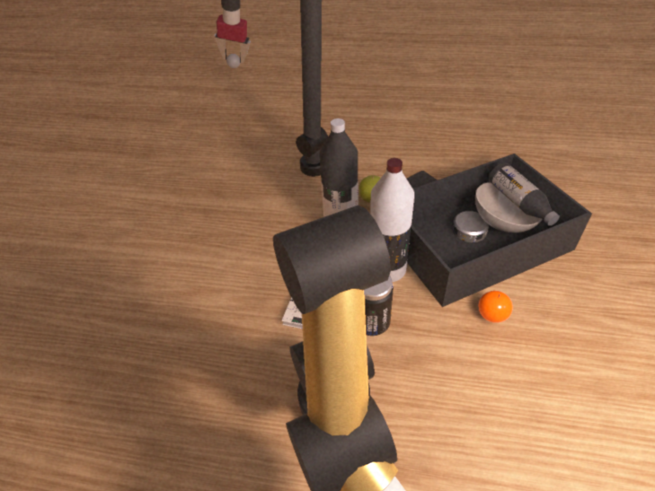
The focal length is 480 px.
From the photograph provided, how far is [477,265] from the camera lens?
99.7cm

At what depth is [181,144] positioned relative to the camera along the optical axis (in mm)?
1543

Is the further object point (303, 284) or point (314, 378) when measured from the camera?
point (314, 378)

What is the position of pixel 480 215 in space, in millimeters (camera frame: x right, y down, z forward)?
(383, -75, 1195)

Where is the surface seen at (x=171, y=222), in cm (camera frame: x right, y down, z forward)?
(-42.3, -6.3, 128.9)

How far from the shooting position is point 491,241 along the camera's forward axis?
1179 mm

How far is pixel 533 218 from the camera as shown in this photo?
1.17m

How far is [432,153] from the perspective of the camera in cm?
144.9

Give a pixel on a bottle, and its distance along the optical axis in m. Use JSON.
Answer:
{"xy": [339, 170], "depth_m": 1.062}

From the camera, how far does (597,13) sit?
2106 mm

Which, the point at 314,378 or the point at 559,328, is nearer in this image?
the point at 314,378

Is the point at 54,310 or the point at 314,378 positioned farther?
the point at 54,310

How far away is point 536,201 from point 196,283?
811 mm

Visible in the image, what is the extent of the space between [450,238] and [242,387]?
0.62 metres

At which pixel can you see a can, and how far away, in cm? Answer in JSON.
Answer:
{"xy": [470, 227], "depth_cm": 116.8}

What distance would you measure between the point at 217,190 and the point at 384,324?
2.176 ft

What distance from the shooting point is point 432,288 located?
106.6 cm

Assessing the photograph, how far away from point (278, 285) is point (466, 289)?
426 mm

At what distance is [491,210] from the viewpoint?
47.58 inches
